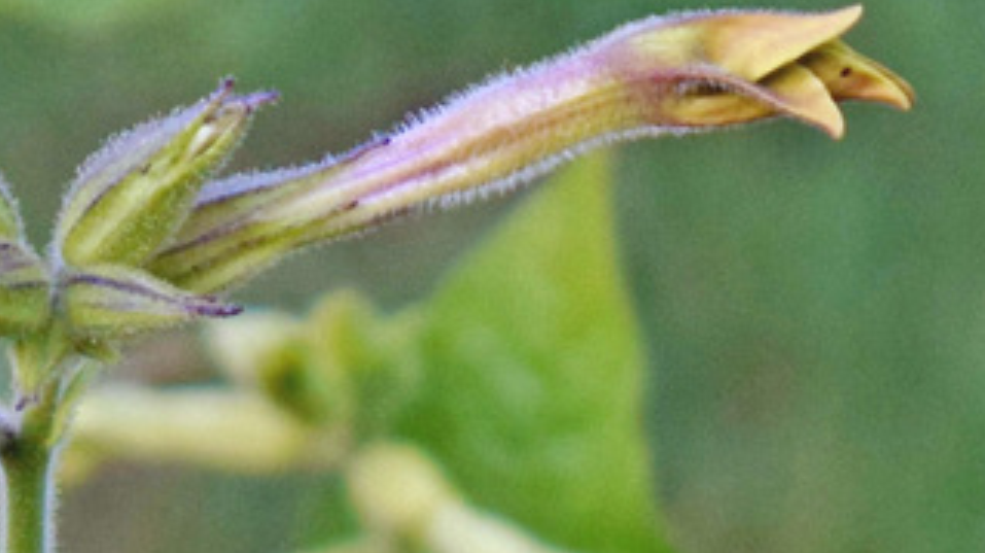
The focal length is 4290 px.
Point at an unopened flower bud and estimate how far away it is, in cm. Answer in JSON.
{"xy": [535, 131], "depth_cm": 24.2}
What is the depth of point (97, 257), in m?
0.23
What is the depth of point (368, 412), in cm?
33.5
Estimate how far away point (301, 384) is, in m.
0.33
